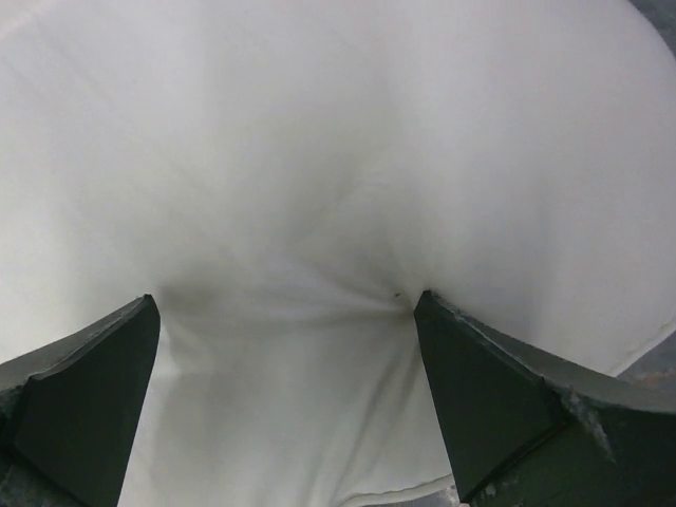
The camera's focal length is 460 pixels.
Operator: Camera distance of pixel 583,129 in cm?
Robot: 17.3 centimetres
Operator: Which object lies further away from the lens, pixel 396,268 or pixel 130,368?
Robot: Pixel 396,268
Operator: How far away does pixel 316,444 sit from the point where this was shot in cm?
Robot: 16.6 centimetres
